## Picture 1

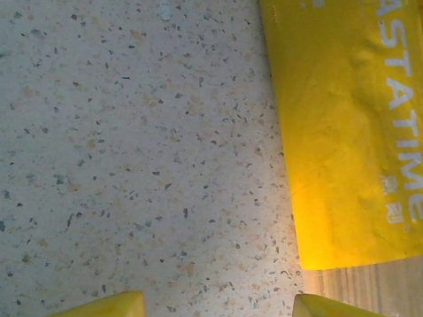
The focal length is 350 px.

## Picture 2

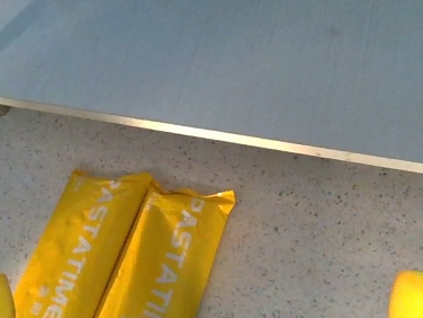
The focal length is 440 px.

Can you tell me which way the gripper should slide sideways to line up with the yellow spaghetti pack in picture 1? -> right
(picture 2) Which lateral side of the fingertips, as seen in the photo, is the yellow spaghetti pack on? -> left
